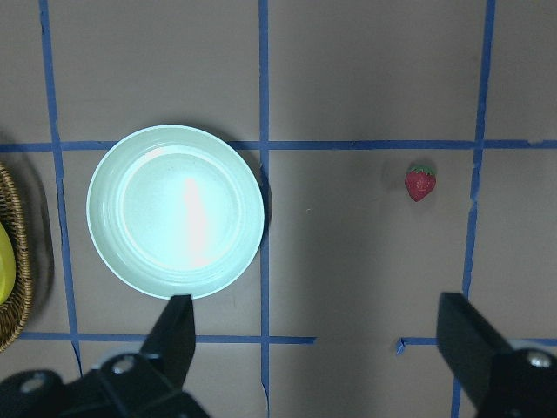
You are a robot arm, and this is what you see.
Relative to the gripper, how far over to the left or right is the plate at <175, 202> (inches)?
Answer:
left by 5.7 inches
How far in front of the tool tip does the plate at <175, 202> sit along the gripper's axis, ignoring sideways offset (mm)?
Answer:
308 millimetres
